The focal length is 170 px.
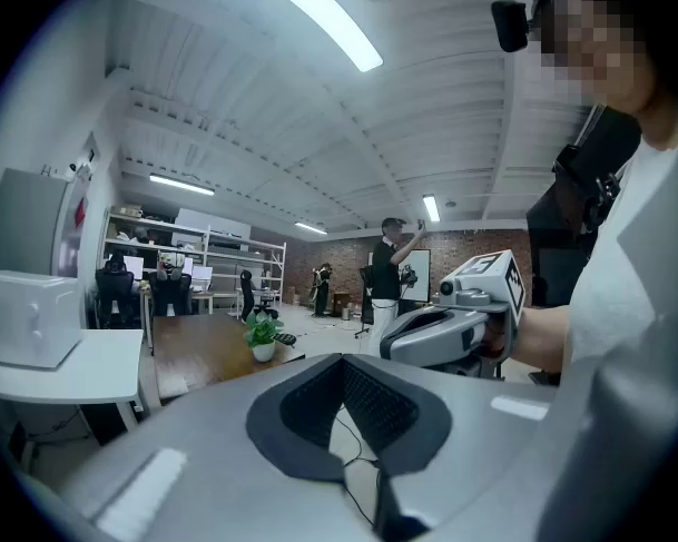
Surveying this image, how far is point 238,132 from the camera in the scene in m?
1.648

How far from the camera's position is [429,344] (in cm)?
13.6

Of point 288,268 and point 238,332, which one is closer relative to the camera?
point 238,332

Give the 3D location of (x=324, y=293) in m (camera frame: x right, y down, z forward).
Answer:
(-0.382, 0.590, 4.422)

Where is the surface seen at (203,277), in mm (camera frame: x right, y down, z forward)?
(-2218, 105, 2331)

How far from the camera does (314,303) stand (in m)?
4.607

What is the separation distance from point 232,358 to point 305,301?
208.27 inches

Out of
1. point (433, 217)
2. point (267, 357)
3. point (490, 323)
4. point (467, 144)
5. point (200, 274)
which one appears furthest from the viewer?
point (433, 217)

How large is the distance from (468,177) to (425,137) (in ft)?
3.688

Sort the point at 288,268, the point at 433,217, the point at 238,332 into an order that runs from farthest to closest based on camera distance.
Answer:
the point at 288,268 > the point at 433,217 > the point at 238,332

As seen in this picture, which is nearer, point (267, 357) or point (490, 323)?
point (490, 323)

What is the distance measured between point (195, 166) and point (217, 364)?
328.7 cm

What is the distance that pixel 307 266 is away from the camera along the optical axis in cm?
583.9

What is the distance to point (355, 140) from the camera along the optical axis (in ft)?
5.554

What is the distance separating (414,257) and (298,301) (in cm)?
442.7

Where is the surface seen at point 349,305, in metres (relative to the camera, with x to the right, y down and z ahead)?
(0.279, 0.963, 4.633)

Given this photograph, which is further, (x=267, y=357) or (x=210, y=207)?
(x=210, y=207)

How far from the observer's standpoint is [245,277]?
250.1 cm

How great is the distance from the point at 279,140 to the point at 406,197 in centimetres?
255.7

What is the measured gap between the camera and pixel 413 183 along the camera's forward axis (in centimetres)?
263.6

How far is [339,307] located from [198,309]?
11.354 ft

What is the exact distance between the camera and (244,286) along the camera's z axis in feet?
8.009

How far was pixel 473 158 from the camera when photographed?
1724 mm
